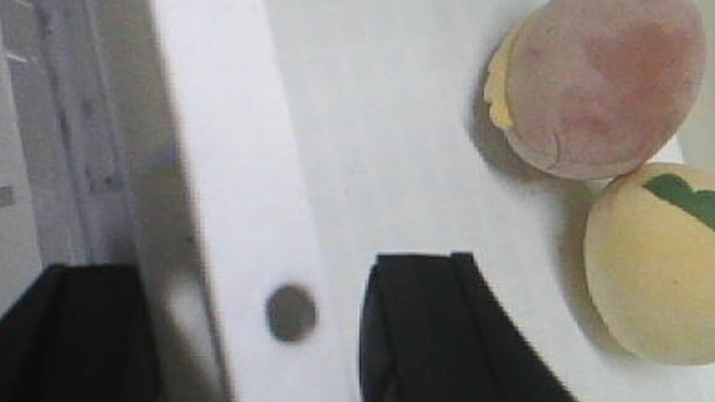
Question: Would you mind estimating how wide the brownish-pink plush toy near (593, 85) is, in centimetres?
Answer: 9.0 centimetres

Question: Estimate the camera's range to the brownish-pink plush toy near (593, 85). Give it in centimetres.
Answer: 34.6 centimetres

